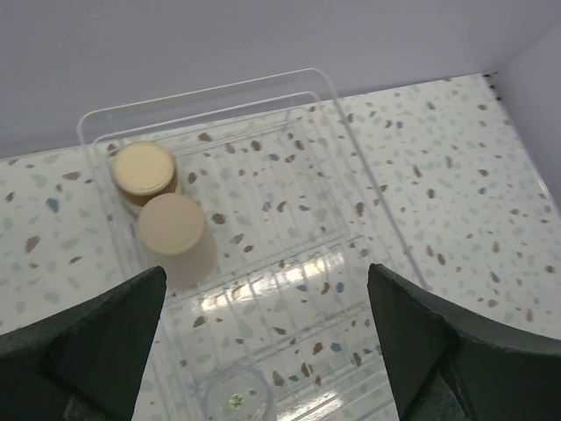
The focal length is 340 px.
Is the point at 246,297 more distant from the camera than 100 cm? no
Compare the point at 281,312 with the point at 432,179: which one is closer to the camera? the point at 281,312
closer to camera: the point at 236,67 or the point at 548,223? the point at 236,67
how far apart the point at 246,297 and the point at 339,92 38 cm
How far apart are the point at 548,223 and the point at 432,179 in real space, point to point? 25 cm
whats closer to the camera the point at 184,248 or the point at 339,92 the point at 184,248
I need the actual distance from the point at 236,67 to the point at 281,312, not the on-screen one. 33 cm
